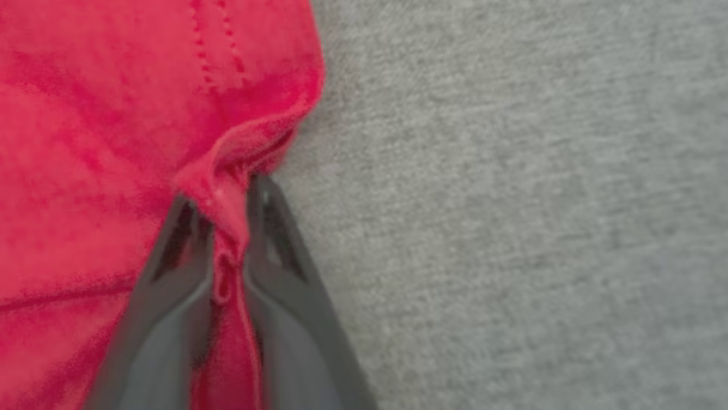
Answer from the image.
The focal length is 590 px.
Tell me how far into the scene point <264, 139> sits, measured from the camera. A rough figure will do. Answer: I'd say 9 centimeters.
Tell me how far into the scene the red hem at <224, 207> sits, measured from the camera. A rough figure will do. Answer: I'd say 9 centimeters.
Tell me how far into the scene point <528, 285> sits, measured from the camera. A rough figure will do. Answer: I'd say 9 centimeters.
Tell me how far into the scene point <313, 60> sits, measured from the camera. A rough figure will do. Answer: I'd say 9 centimeters.
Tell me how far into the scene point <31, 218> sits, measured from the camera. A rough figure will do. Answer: I'd say 8 centimeters.
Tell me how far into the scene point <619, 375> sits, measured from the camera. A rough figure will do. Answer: I'd say 9 centimeters.
